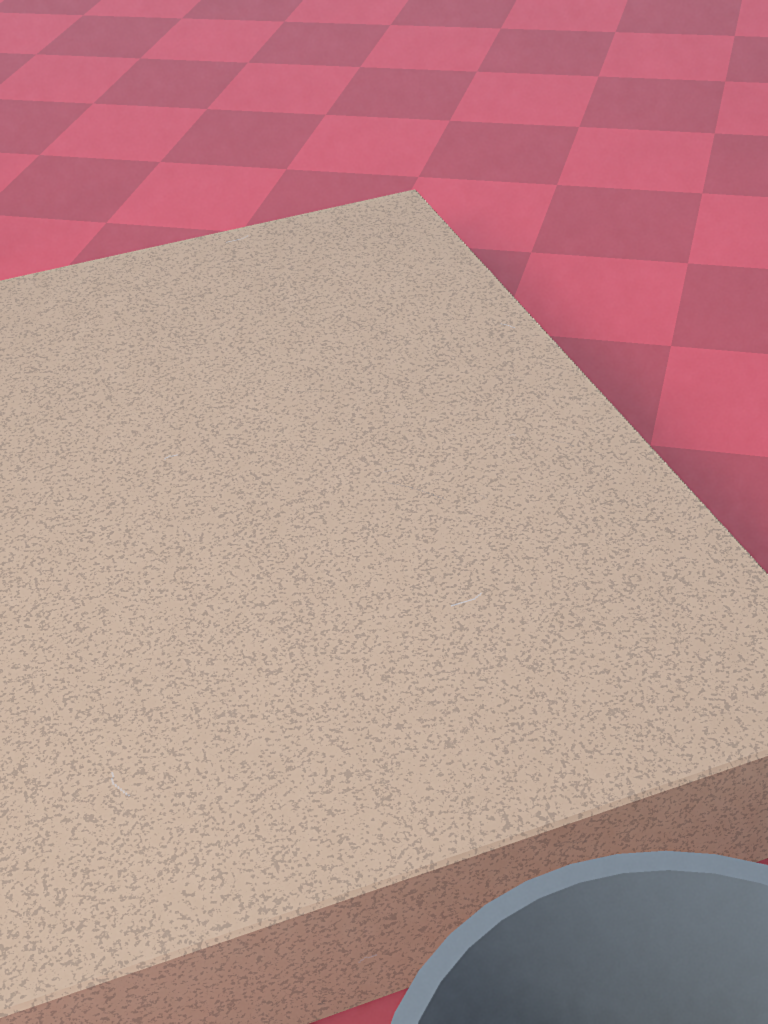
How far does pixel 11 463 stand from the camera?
1.127 feet

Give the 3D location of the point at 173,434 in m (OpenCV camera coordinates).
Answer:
(-0.051, -0.019, 0.349)

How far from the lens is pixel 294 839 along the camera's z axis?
0.248 metres

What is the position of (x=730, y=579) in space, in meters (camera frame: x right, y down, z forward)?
(0.072, 0.014, 0.295)

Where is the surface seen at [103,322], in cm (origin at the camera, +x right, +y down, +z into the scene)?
(-7.7, -5.2, 39.4)

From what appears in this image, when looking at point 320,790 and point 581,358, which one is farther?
point 581,358

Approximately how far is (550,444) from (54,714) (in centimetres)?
13.1

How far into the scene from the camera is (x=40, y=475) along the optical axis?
33.9cm

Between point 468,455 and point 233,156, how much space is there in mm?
264

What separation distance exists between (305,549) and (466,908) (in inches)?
3.58

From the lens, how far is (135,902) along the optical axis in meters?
0.240

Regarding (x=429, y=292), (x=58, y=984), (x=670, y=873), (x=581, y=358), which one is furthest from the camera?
(x=581, y=358)

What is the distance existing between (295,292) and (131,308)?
4.6 cm

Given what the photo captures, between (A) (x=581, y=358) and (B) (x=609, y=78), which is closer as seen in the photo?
(A) (x=581, y=358)

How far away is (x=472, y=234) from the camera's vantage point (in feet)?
1.610

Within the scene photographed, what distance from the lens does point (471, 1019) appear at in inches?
6.92

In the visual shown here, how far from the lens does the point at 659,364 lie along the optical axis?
1.376ft

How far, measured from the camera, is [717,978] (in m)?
0.186

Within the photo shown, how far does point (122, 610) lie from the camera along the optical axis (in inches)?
11.76

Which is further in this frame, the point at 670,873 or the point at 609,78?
the point at 609,78

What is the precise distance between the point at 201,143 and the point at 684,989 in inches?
17.55

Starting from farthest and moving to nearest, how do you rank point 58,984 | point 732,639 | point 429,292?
1. point 429,292
2. point 732,639
3. point 58,984

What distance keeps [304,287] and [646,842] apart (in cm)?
20.1
